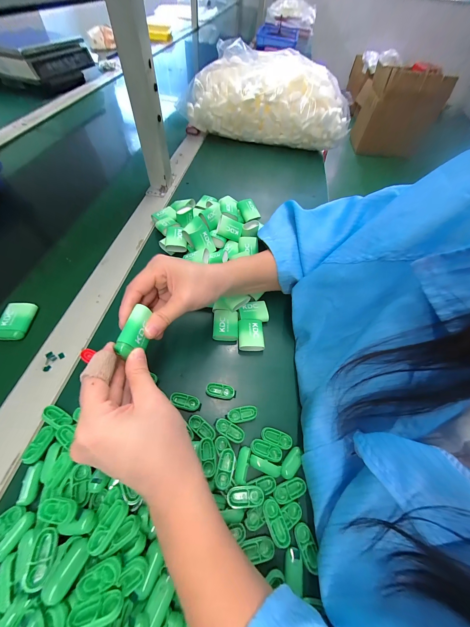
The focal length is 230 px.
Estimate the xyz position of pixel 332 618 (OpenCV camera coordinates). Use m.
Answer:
(0.068, 0.213, 0.158)

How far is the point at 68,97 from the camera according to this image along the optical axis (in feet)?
2.42

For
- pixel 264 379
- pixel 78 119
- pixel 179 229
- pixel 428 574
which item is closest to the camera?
pixel 428 574

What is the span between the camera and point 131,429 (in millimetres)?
159

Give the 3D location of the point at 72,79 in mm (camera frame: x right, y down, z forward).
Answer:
(-589, -849, 824)

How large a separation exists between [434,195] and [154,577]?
398mm

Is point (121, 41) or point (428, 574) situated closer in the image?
point (428, 574)

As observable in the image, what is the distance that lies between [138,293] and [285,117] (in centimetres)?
65.2

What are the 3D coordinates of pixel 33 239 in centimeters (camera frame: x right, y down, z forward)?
(-57.2, -20.9, 64.5)

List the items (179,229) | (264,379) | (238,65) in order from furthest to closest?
(238,65) → (179,229) → (264,379)

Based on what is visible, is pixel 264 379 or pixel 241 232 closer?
pixel 264 379

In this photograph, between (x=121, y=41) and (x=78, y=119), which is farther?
(x=78, y=119)

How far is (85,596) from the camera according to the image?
0.16 m

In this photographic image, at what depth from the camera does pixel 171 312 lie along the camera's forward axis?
22.9cm

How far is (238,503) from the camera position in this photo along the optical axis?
0.694 feet

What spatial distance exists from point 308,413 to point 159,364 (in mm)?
187

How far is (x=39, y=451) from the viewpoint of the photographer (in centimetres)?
22.1

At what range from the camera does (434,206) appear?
0.20 meters

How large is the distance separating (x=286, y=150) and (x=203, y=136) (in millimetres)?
242

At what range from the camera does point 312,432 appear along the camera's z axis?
226 mm

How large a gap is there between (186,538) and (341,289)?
0.832 feet

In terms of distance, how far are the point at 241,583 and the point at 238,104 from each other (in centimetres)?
79.9

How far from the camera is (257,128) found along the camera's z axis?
0.62 metres
